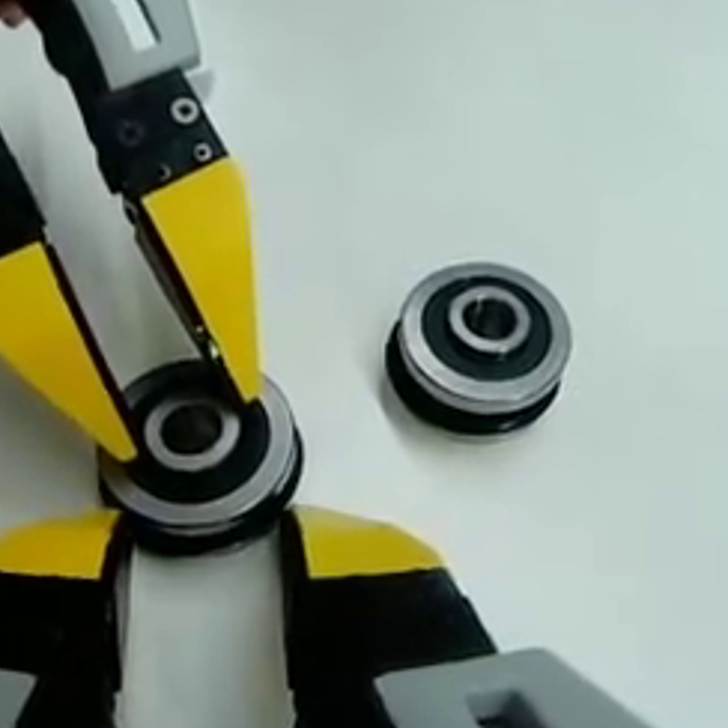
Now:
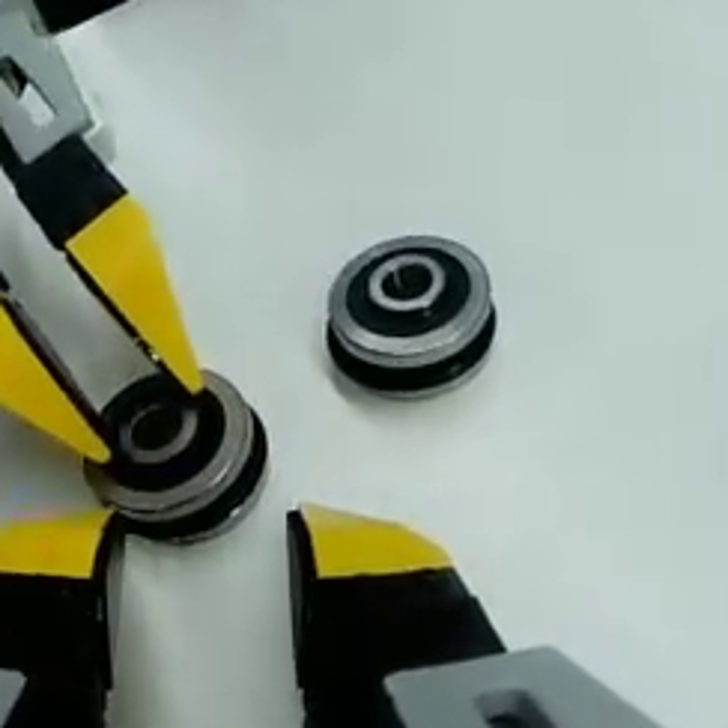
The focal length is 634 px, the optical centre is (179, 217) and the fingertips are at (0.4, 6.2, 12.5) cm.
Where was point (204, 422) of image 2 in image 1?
[246, 433]
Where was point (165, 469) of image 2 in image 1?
[195, 480]
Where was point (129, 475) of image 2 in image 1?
[154, 480]
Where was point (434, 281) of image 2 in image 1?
[518, 326]
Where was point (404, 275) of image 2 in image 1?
[487, 310]
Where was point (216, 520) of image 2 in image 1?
[237, 539]
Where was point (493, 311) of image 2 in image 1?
[564, 366]
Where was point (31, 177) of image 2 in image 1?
[113, 107]
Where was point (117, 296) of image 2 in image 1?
[191, 275]
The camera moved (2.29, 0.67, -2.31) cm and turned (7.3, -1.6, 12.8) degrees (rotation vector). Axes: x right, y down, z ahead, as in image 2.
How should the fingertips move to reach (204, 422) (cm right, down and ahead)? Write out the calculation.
Same point in image 1: (246, 433)
Lens distortion: small
With the camera's turn undone = (246, 433) rotated by (-7.3, 1.6, -12.8) degrees = (326, 504)
Disparity in x = 326 − 204 = 122 px
Pixels from centre = 326 − 179 = 147 px
Depth = (focal length × move right − pixels from centre × move ahead) / disparity = (634 × 2.29 − 147 × (-2.31)) / 122 = (1451.86 − (-339.57)) / 122 = 1791.43 / 122 = 14.7 cm
Right of the camera = (x − centre x) × depth / focal length = (204 − 179) × 14.7 / 634 = 0.6 cm
Down from the camera = (y − centre y) × depth / focal length = (422 − 217) × 14.7 / 634 = 4.8 cm
From the fingertips = (right, down, depth) − fingertips = (0.6, 4.8, 14.7) − (0.4, 6.2, 12.5) = (0.2, -1.4, 2.2) cm
Between the fingers? no
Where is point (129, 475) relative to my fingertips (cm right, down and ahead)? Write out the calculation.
Same point in image 1: (154, 480)
Lens distortion: noticeable, but triangulation still works here
With the camera's turn undone = (154, 480) rotated by (-7.3, 1.6, -12.8) degrees = (243, 577)
Disparity in x = 243 − 129 = 114 px
Pixels from centre = 243 − 179 = 64 px
Depth = (focal length × move right − pixels from centre × move ahead) / disparity = (634 × 2.29 − 64 × (-2.31)) / 114 = (1451.86 − (-147.84)) / 114 = 1599.7 / 114 = 14.0 cm
Right of the camera ≈ -1.2 cm
Down from the camera ≈ 6.1 cm
From the fingertips = (right, down, depth) − fingertips = (-1.2, 6.1, 14.0) − (0.4, 6.2, 12.5) = (-1.6, -0.1, 1.5) cm
Between the fingers? maybe
